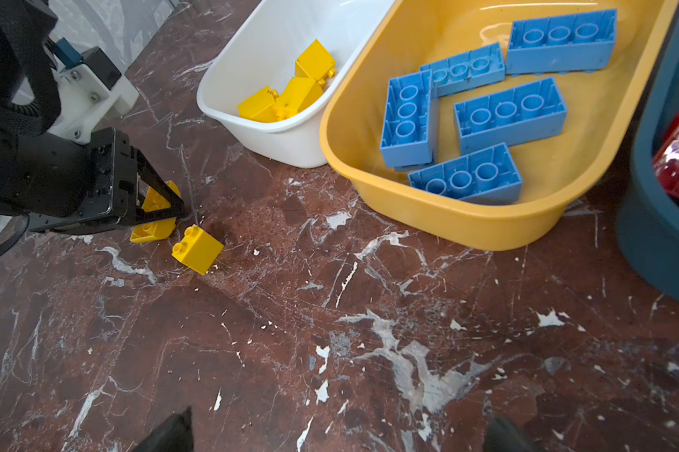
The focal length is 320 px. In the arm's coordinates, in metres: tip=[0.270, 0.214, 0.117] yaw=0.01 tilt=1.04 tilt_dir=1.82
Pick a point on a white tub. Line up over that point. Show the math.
White tub: at (328, 4)
Spot straight below the gripper: (401, 435)
Error right in the image ≈ -0.035 m
Error up in the image ≈ 0.423 m
Image right, in the arm's axes = (cos(yaw), sin(yaw)) = (cos(0.01), sin(0.01)) = (1.000, 0.010)
Image up, in the arm's axes = (-sin(yaw), cos(yaw)) = (-0.010, 1.000)
Move = error right × image right + error up × image up = -0.035 × (1.000, 0.010) + 0.423 × (-0.010, 1.000) = (-0.039, 0.423) m
Target = tip + move = (0.270, 0.214) + (-0.039, 0.423) = (0.231, 0.637) m
Distance to move = √((-0.039)² + 0.423²) = 0.425 m
Lined up to begin with (within 0.02 m)? 0.425 ≥ 0.02, so no
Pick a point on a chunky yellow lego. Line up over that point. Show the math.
Chunky yellow lego: at (197, 250)
Spot straight below the gripper: (401, 435)
Error right in the image ≈ -0.158 m
Error up in the image ≈ 0.135 m
Image right, in the arm's axes = (cos(yaw), sin(yaw)) = (cos(0.01), sin(0.01)) = (1.000, 0.010)
Image up, in the arm's axes = (-sin(yaw), cos(yaw)) = (-0.010, 1.000)
Move = error right × image right + error up × image up = -0.158 × (1.000, 0.010) + 0.135 × (-0.010, 1.000) = (-0.159, 0.133) m
Target = tip + move = (0.270, 0.214) + (-0.159, 0.133) = (0.111, 0.347) m
Distance to move = √((-0.159)² + 0.133²) = 0.207 m
Lined up to begin with (within 0.02 m)? 0.207 ≥ 0.02, so no
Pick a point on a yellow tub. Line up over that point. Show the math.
Yellow tub: at (456, 8)
Spot straight below the gripper: (401, 435)
Error right in the image ≈ 0.091 m
Error up in the image ≈ 0.318 m
Image right, in the arm's axes = (cos(yaw), sin(yaw)) = (cos(0.01), sin(0.01)) = (1.000, 0.010)
Image up, in the arm's axes = (-sin(yaw), cos(yaw)) = (-0.010, 1.000)
Move = error right × image right + error up × image up = 0.091 × (1.000, 0.010) + 0.318 × (-0.010, 1.000) = (0.088, 0.319) m
Target = tip + move = (0.270, 0.214) + (0.088, 0.319) = (0.358, 0.533) m
Distance to move = √(0.088² + 0.319²) = 0.331 m
Lined up to begin with (within 0.02 m)? 0.331 ≥ 0.02, so no
